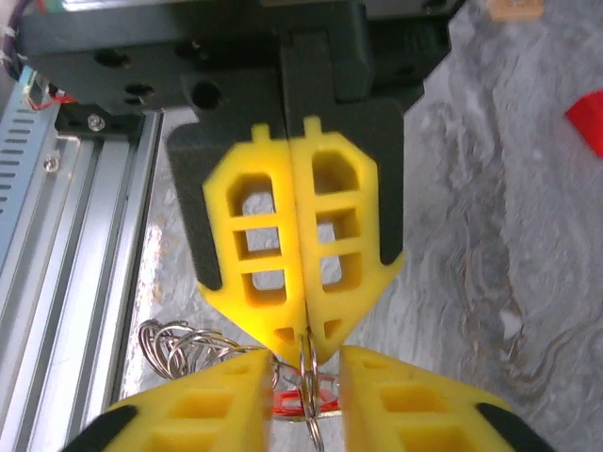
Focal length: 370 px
Measured from the camera, the closer of point (118, 185) and point (328, 20) is point (328, 20).
As the crow flies, the aluminium rail at (57, 235) to point (206, 132) is 26.8 cm.
Point (292, 72) sits 7.7 cm from the camera.
Of the aluminium rail at (57, 235) and point (307, 250), the more distant from the viewpoint is the aluminium rail at (57, 235).
The distance from the camera to point (348, 305) is 9.5 cm.
In the real scene, point (118, 185) and point (307, 250) are separated by 27.3 cm, point to point.
